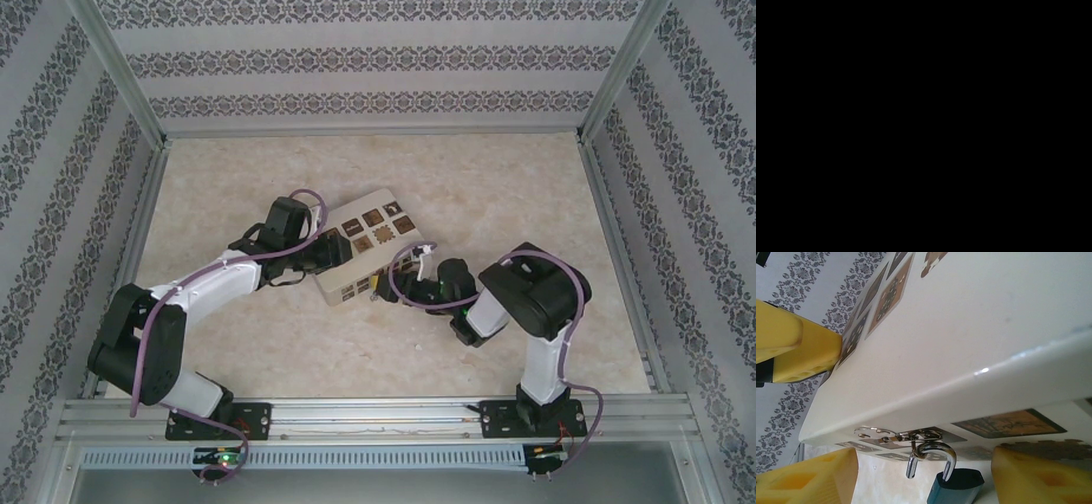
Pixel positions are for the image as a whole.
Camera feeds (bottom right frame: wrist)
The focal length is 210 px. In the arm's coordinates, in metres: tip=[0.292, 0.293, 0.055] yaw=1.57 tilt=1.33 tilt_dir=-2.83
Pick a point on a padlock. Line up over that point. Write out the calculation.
Padlock: pixel (958, 485)
Where the gripper would land: (925, 458)
Error right in the image ~ -0.002 m
Error up in the image ~ -0.008 m
Image right, in the arm's axes = (cos(yaw), sin(yaw)) = (cos(1.57), sin(1.57)) = (0.001, 1.000)
Image up, in the arm's axes = (-sin(yaw), cos(yaw)) = (-1.000, 0.001)
Move = error right * image right + error up * image up = -0.002 * (0.001, 1.000) + (-0.008) * (-1.000, 0.001) = (0.008, -0.002) m
Goal = tip + move = (0.292, 0.293) + (0.008, -0.002) = (0.300, 0.291) m
Length of the move = sqrt(0.008**2 + (-0.002)**2) = 0.008 m
Lined up before moving (within 0.02 m)? 0.008 < 0.02, so yes
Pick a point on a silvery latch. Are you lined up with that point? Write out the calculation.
Silvery latch: pixel (895, 435)
Where the gripper would land: (925, 458)
Error right in the image ~ 0.004 m
Error up in the image ~ 0.003 m
Image right, in the arm's axes = (cos(yaw), sin(yaw)) = (cos(1.57), sin(1.57)) = (0.001, 1.000)
Image up, in the arm's axes = (-sin(yaw), cos(yaw)) = (-1.000, 0.001)
Move = error right * image right + error up * image up = 0.004 * (0.001, 1.000) + 0.003 * (-1.000, 0.001) = (-0.003, 0.004) m
Goal = tip + move = (0.292, 0.293) + (-0.003, 0.004) = (0.289, 0.297) m
Length of the move = sqrt((-0.003)**2 + 0.004**2) = 0.005 m
Lined up (within 0.02 m)? 0.005 < 0.02, so yes
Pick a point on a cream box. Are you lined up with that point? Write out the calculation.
Cream box: pixel (966, 331)
Where the gripper would land: (925, 458)
Error right in the image ~ 0.057 m
Error up in the image ~ -0.001 m
Image right, in the arm's axes = (cos(yaw), sin(yaw)) = (cos(1.57), sin(1.57)) = (0.001, 1.000)
Image up, in the arm's axes = (-sin(yaw), cos(yaw)) = (-1.000, 0.001)
Move = error right * image right + error up * image up = 0.057 * (0.001, 1.000) + (-0.001) * (-1.000, 0.001) = (0.001, 0.057) m
Goal = tip + move = (0.292, 0.293) + (0.001, 0.057) = (0.293, 0.350) m
Length of the move = sqrt(0.001**2 + 0.057**2) = 0.057 m
Lined up (within 0.02 m)? 0.057 >= 0.02, so no
